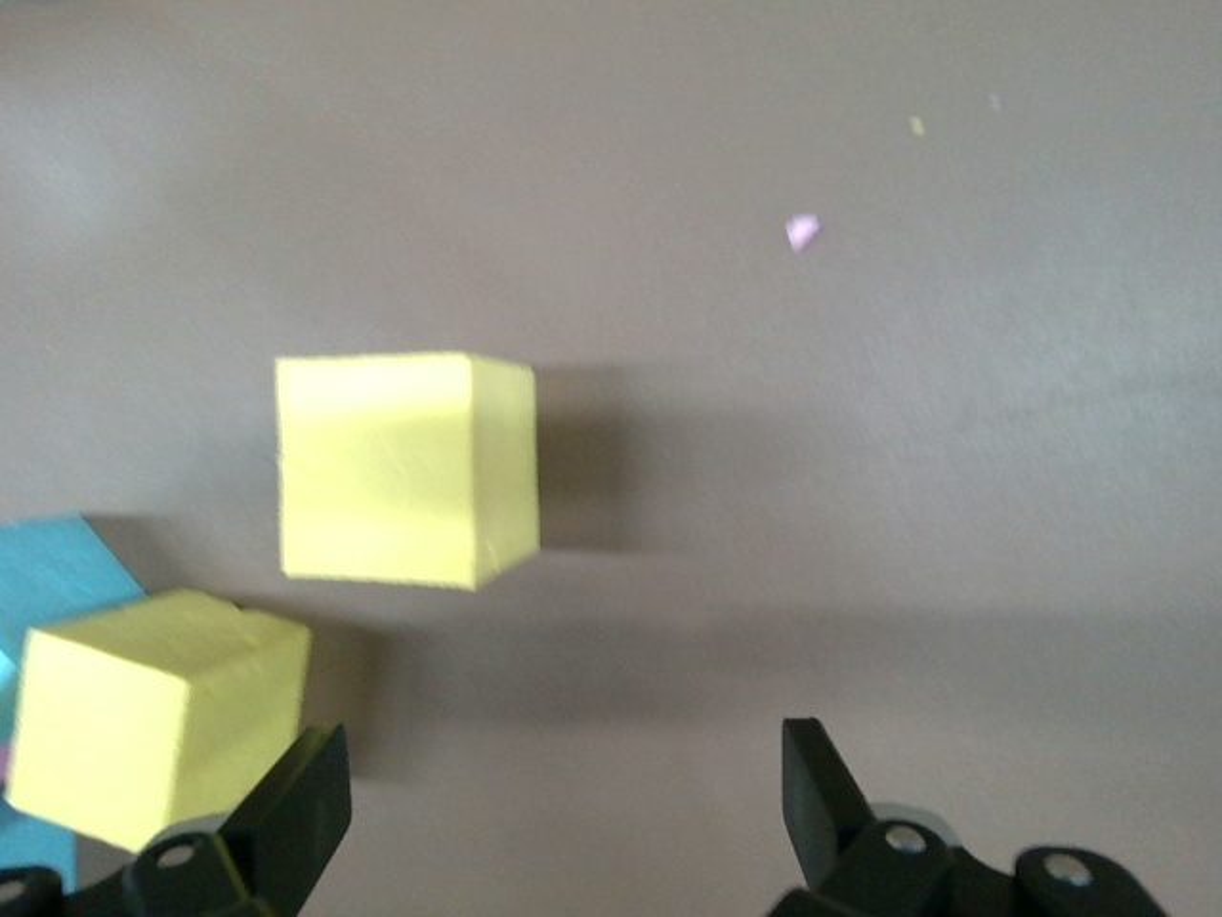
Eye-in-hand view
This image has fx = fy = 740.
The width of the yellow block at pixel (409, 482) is 0.080 meters.
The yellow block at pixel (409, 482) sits 0.213 meters from the camera.
